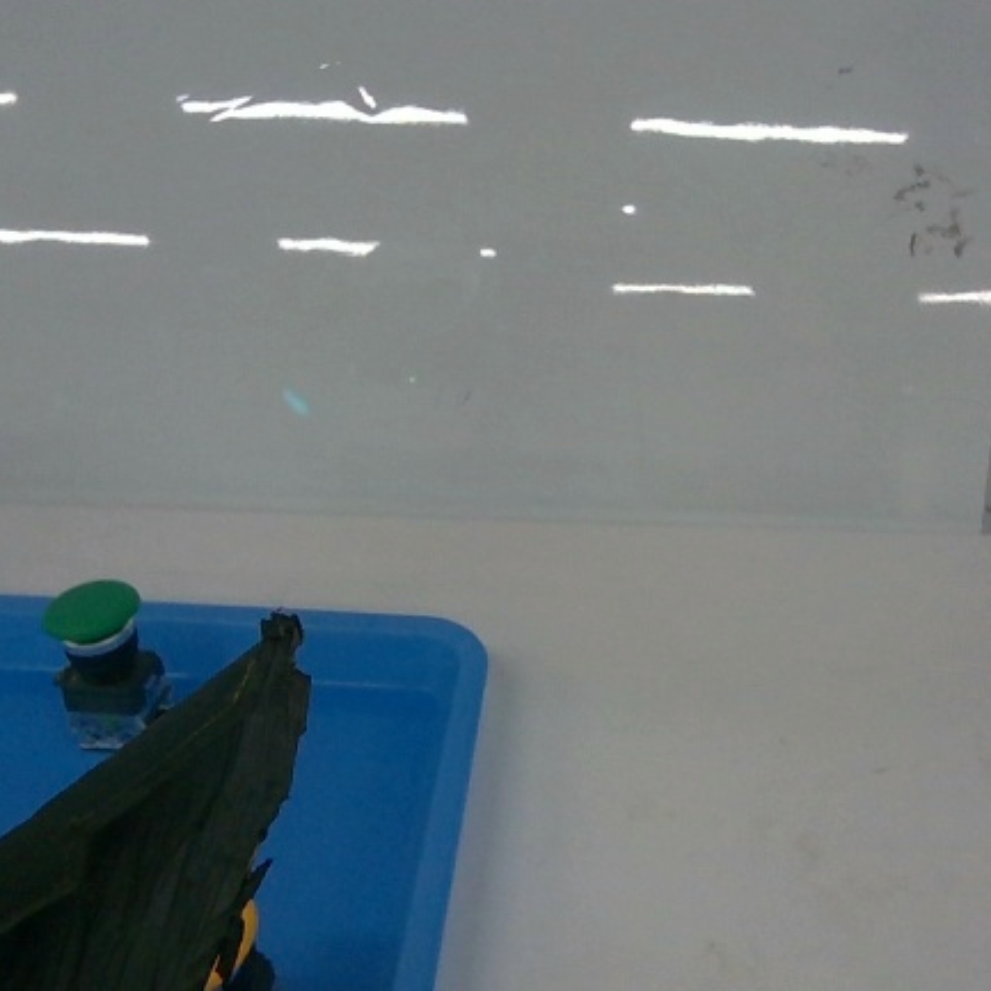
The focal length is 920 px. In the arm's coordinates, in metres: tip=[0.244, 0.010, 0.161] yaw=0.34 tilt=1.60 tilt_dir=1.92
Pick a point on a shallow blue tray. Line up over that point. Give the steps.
Shallow blue tray: pixel (401, 722)
Going straight down, the gripper lands: below the picture
Error right in the picture ≈ -0.101 m
Error up in the picture ≈ 0.252 m
Picture right, in the arm's axes = (cos(yaw), sin(yaw)) = (cos(0.34), sin(0.34)) = (0.943, 0.333)
Picture up, in the arm's axes = (-sin(yaw), cos(yaw)) = (-0.333, 0.943)
Move = error right × picture right + error up × picture up = -0.101 × (0.943, 0.333) + 0.252 × (-0.333, 0.943) = (-0.179, 0.204) m
Target = tip + move = (0.244, 0.010) + (-0.179, 0.204) = (0.065, 0.214) m
Distance to move = √((-0.179)² + 0.204²) = 0.271 m
Lined up before moving (within 0.02 m)? 0.271 ≥ 0.02, so no
